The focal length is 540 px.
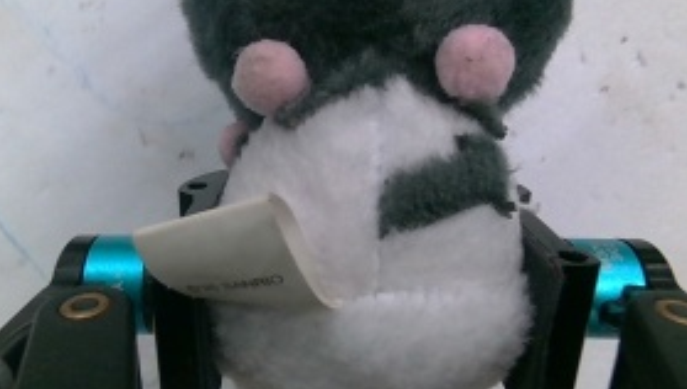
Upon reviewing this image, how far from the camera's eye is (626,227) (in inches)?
7.40

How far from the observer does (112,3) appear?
18.1cm

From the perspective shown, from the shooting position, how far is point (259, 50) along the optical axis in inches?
2.74

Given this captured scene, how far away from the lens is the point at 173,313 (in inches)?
2.96

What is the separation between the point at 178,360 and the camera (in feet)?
0.250

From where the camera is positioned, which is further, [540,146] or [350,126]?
[540,146]

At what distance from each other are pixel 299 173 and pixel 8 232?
0.468 ft

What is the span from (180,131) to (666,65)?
0.564ft

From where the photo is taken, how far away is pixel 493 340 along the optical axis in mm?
76

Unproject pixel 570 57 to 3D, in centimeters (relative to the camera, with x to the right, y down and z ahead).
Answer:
(7.9, -4.8, 19.5)

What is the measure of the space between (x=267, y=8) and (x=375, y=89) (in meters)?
0.018

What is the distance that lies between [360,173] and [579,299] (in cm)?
3.8

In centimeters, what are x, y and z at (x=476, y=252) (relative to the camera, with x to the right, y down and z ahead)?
(1.8, 0.8, 7.5)

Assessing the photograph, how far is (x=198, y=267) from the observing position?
2.70 inches

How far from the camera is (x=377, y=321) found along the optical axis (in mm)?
69

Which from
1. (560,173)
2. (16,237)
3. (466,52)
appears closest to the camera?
(466,52)

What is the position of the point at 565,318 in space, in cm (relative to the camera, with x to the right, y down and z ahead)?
(3.2, 1.8, 8.0)

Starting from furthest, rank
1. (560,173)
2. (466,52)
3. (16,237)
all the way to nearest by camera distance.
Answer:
(560,173) → (16,237) → (466,52)

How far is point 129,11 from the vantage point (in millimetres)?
181

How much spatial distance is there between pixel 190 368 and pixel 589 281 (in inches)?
2.32

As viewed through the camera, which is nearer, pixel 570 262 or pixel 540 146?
pixel 570 262
